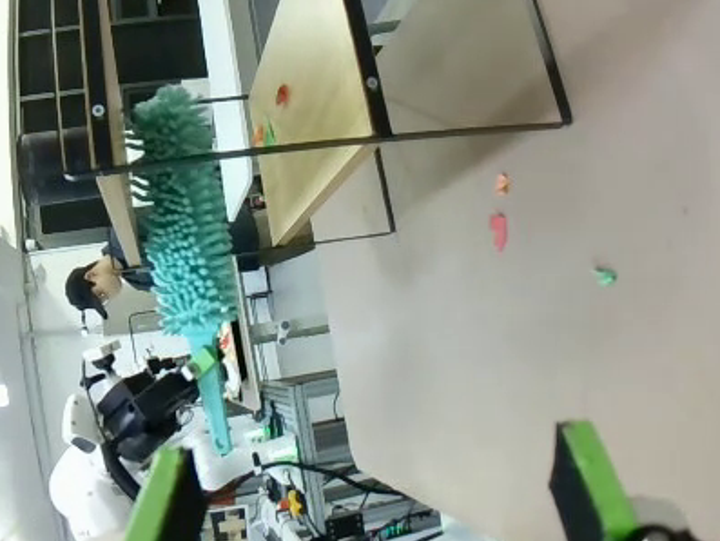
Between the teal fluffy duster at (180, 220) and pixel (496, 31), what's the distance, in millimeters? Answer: My estimate is 366 millimeters.
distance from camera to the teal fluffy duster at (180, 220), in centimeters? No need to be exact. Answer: That's 67 centimeters.
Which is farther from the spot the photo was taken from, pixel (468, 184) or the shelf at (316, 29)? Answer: Farther: pixel (468, 184)
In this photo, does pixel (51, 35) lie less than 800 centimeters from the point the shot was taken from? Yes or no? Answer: yes
